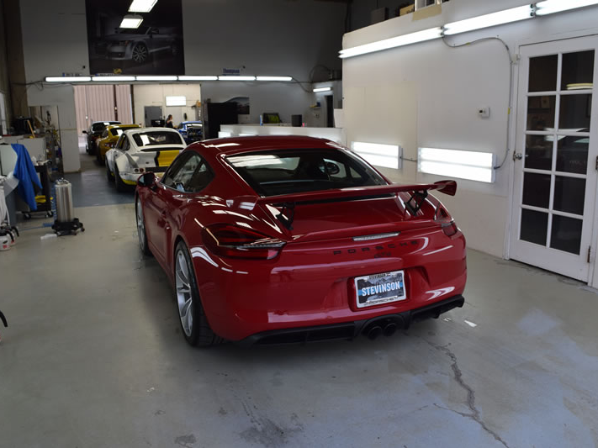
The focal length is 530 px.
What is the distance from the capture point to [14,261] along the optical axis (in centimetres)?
572

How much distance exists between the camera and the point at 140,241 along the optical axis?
5.90 meters

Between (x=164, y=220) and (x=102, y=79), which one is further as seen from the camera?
(x=102, y=79)

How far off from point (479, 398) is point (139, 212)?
4.12m

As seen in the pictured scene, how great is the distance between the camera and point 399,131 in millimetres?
7081

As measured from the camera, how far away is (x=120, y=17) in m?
17.2

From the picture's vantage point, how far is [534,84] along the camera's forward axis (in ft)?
16.5

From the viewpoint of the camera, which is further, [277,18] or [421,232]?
[277,18]

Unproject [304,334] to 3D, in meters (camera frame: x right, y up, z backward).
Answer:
(0.03, -0.60, -2.84)

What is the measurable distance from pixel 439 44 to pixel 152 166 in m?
6.10

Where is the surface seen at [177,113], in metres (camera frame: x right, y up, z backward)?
(-5.75, 5.27, -24.94)

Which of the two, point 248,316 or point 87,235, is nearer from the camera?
point 248,316

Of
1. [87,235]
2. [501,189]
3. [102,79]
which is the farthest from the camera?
[102,79]

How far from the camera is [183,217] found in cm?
353

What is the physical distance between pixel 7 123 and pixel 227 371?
584 inches

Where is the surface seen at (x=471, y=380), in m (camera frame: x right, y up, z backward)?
(0.98, -0.89, -2.99)

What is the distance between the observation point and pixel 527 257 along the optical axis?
522 cm

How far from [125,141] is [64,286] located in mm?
6952

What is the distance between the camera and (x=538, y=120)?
5016 millimetres

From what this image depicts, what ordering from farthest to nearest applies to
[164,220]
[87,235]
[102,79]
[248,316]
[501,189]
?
[102,79] → [87,235] → [501,189] → [164,220] → [248,316]

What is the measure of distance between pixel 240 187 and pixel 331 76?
1760 centimetres

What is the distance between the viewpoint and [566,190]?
15.7 ft

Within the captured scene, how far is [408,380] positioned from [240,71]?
17601mm
